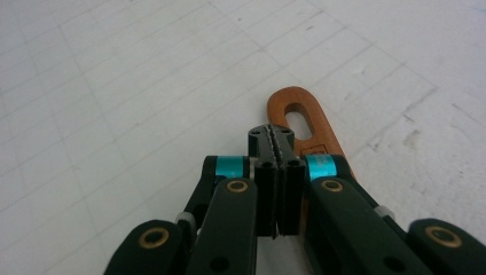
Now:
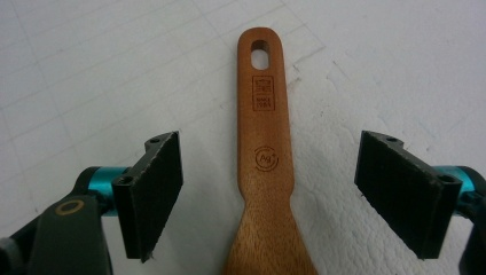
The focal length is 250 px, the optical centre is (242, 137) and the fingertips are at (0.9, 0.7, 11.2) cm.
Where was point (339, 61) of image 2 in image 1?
[461, 103]
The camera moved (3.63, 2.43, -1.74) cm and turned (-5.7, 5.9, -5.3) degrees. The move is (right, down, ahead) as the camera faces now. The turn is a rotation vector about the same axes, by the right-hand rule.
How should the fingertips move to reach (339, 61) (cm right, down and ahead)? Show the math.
Match in image 1: (461, 103)
Lens distortion: small
Without the rotation = (461, 103) rotated by (5.7, -5.9, 5.3) degrees = (425, 99)
Shift in x = 425 - 339 = 86 px
Pixels from centre = 425 - 242 = 183 px
Depth = (focal length * move right - pixels from centre * move ahead) / shift = (250 * 3.63 - 183 * (-1.74)) / 86 = (907.5 - (-318.42)) / 86 = 1225.92 / 86 = 14.3 cm
Right of the camera = (x - centre x) * depth / focal length = (339 - 242) * 14.3 / 250 = 5.5 cm
Down from the camera = (y - centre y) * depth / focal length = (61 - 137) * 14.3 / 250 = -4.3 cm
From the fingertips = (right, down, depth) - fingertips = (5.5, -4.3, 14.3) - (0.9, 0.7, 11.2) = (4.6, -5.0, 3.1) cm
Between the fingers? no
